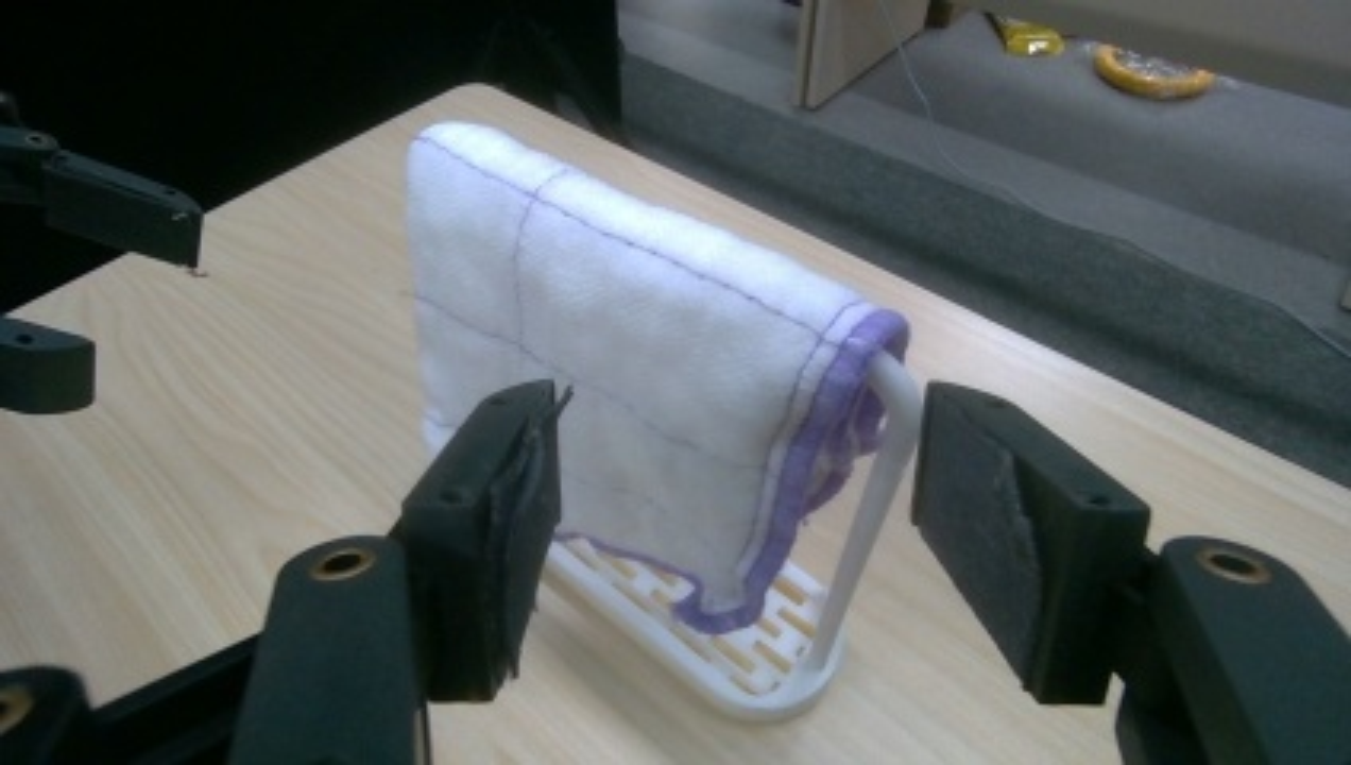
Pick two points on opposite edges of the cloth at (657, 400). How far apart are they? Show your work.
Actual size ~ 12.9 cm
Opposite edges: (416, 280), (835, 490)
Size in pixels = sqrt((835 - 416)**2 + (490 - 280)**2) = 469 px
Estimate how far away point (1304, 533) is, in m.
0.314
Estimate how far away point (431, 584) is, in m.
0.068
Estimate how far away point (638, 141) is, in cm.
165.0
